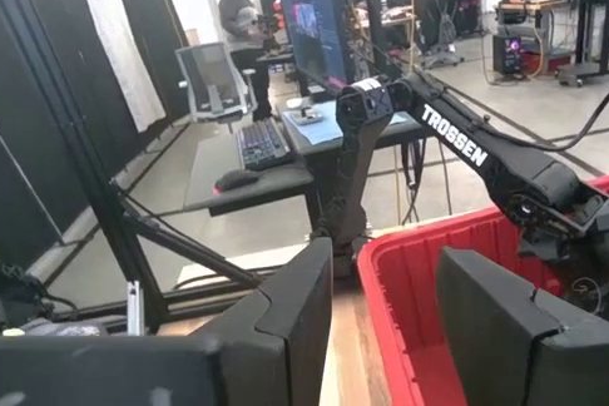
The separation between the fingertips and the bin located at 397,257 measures 17.5 in.
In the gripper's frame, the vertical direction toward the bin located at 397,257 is down.
